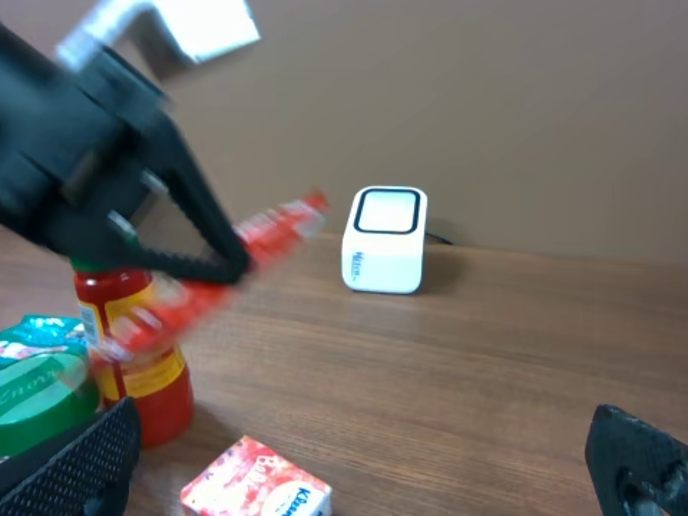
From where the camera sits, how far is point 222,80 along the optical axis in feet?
2.143

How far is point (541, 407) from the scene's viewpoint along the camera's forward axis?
353mm

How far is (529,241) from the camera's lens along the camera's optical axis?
0.599 m

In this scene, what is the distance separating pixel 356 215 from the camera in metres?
0.548

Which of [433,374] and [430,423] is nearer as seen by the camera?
[430,423]

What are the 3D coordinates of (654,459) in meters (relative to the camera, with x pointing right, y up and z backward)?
(0.050, -0.032, -0.072)

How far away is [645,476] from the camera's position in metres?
0.074

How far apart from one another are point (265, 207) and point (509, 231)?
0.359 m

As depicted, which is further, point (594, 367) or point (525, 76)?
point (525, 76)

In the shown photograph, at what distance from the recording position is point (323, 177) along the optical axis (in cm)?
66.4

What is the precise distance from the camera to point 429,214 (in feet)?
2.072

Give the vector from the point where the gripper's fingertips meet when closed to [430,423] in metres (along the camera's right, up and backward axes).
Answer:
(0.061, -0.090, -0.251)

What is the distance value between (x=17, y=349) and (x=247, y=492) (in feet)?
0.967

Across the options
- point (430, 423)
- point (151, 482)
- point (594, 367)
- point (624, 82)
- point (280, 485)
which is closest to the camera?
point (280, 485)

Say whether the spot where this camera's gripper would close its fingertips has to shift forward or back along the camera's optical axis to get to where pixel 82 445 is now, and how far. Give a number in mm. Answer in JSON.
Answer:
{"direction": "back", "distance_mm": 17}

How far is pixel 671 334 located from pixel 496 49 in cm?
35.1

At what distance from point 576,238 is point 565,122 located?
0.148m

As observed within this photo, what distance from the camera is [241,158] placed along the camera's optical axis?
27.40 inches

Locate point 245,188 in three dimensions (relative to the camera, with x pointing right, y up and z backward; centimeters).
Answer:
(-14.9, 10.6, -71.7)

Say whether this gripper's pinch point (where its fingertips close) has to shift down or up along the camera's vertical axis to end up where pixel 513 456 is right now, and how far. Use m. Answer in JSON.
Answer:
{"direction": "down", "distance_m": 0.102}

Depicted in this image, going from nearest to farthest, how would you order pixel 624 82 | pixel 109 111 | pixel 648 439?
pixel 648 439 → pixel 109 111 → pixel 624 82

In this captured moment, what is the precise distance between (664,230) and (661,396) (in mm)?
264

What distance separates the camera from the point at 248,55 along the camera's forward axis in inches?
24.52

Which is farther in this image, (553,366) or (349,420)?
(553,366)

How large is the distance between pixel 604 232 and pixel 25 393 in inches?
23.34

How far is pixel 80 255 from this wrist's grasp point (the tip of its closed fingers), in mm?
132

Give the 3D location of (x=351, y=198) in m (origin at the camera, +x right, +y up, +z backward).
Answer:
(0.012, 0.085, -0.663)
